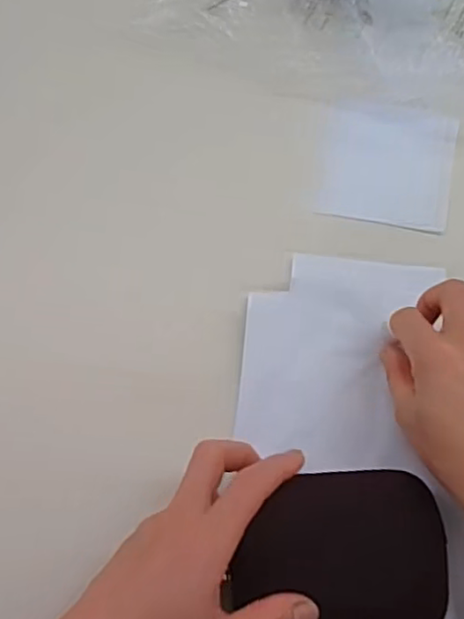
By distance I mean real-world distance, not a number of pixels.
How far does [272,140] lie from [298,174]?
0.036 m

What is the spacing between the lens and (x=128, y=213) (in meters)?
0.476

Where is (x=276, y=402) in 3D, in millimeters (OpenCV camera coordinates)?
(29, 58, 389)

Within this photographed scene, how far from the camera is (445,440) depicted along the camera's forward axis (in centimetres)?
32.7

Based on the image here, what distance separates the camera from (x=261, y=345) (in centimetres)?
40.6

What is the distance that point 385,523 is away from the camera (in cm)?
35.2

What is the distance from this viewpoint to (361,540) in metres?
0.350

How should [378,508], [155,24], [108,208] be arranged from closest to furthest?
[378,508]
[108,208]
[155,24]

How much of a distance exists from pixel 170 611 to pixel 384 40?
0.449 m

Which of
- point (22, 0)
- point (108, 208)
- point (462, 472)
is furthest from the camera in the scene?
point (22, 0)

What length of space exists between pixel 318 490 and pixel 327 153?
0.846ft

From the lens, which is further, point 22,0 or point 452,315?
point 22,0

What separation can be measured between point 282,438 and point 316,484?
0.035 metres

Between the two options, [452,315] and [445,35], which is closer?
[452,315]

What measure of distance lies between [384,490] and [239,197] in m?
0.238

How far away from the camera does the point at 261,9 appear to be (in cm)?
53.2

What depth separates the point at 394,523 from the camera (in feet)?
1.151

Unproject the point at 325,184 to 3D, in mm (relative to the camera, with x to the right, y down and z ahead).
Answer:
(74, -99, 470)

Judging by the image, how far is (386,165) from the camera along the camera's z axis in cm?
47.0

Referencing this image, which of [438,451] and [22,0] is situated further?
[22,0]

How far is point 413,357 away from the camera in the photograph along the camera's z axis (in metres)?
0.344

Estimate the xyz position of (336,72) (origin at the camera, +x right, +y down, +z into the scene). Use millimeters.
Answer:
(88, -199, 491)

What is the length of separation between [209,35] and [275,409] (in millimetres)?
331
